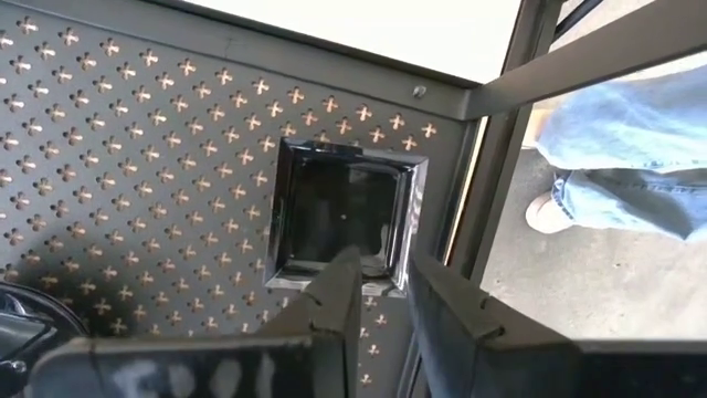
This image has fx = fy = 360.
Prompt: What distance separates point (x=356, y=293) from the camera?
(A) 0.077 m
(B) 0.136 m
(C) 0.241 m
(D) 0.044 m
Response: A

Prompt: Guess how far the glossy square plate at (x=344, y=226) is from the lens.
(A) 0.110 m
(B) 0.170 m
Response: B

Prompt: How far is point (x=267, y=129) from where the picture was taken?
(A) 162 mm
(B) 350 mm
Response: A

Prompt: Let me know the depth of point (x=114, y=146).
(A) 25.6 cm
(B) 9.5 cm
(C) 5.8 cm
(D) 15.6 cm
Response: D

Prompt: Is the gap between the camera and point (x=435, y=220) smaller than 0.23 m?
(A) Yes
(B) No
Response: A

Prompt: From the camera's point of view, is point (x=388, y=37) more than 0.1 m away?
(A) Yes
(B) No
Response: A

